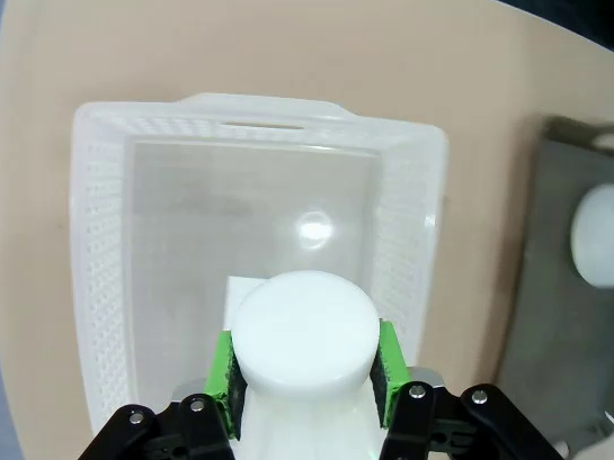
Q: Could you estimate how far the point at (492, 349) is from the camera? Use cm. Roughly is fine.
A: 35 cm
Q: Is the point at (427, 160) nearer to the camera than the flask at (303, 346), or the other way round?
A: the flask at (303, 346)
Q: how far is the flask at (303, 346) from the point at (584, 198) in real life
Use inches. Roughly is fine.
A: 14 in
